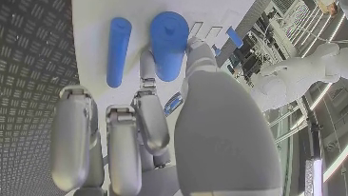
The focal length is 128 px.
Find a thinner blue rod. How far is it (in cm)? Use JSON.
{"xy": [119, 50], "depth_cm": 8.1}
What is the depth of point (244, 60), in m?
1.619
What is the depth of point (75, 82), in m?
0.088
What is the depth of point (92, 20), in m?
0.067
